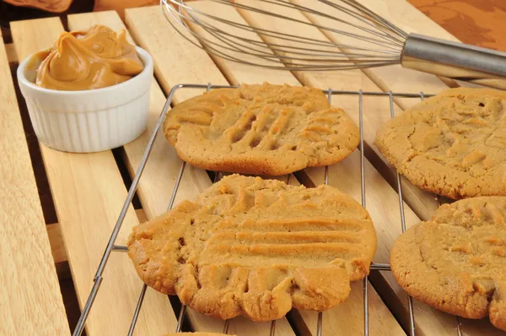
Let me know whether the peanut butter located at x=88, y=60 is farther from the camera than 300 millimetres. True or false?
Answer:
true
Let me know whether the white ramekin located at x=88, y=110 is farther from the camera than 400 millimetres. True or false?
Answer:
true
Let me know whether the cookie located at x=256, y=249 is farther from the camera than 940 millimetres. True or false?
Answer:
false
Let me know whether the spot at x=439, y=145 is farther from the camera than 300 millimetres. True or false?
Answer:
true
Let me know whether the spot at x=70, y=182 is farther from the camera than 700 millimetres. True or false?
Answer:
false
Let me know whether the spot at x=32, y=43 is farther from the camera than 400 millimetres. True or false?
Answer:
true
